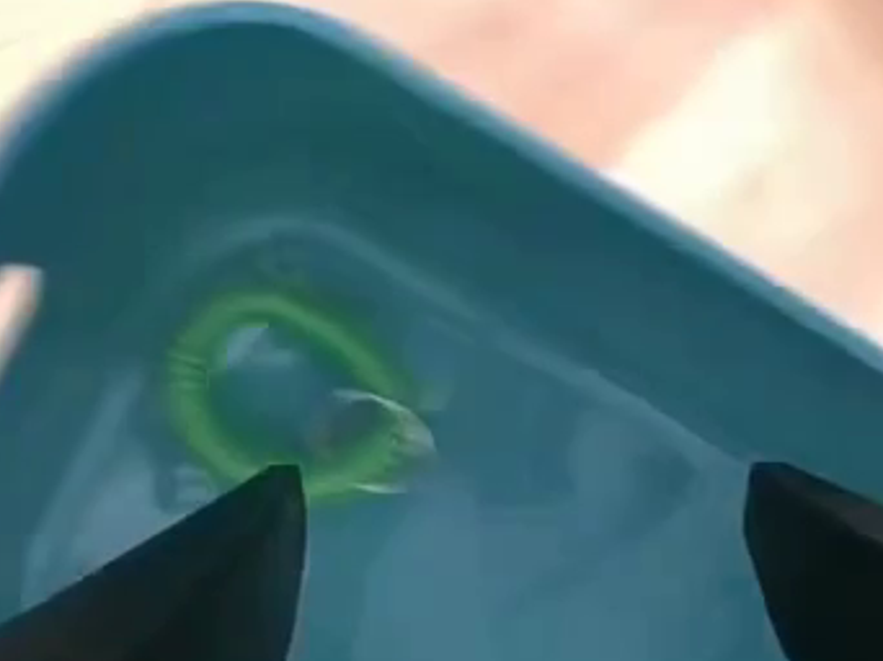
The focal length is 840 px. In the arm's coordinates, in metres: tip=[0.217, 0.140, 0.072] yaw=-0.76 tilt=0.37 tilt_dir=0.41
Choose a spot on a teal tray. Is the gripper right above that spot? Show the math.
Teal tray: at (362, 295)
Where the gripper would land: (440, 435)
Offset right in the image ≈ -0.016 m
Offset up in the image ≈ 0.030 m
Image right, in the arm's axes = (cos(yaw), sin(yaw)) = (cos(-0.76), sin(-0.76)) = (0.725, -0.689)
Image up, in the arm's axes = (-sin(yaw), cos(yaw)) = (0.689, 0.725)
Move = offset right * image right + offset up * image up = -0.016 * (0.725, -0.689) + 0.030 * (0.689, 0.725) = (0.009, 0.033) m
Target = tip + move = (0.217, 0.140) + (0.009, 0.033) = (0.226, 0.173) m
Distance to move = sqrt(0.009^2 + 0.033^2) = 0.034 m
Lined up (within 0.02 m)? 0.034 >= 0.02, so no
